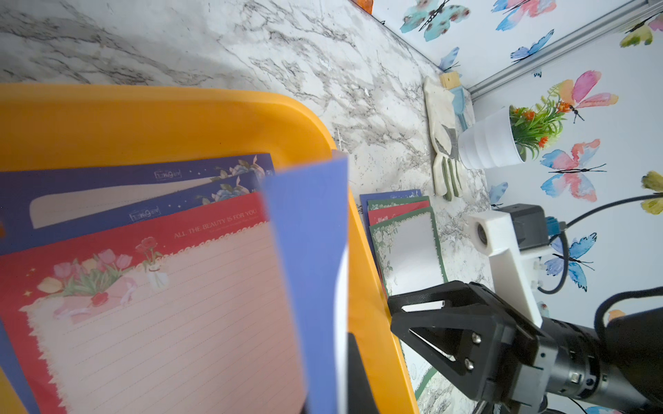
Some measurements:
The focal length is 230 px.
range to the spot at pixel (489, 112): 75.0 cm
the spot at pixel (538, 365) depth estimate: 14.6 cm
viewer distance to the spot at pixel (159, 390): 15.4 cm
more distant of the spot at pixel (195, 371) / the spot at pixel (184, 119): The spot at pixel (195, 371)
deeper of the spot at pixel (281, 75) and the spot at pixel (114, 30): The spot at pixel (281, 75)
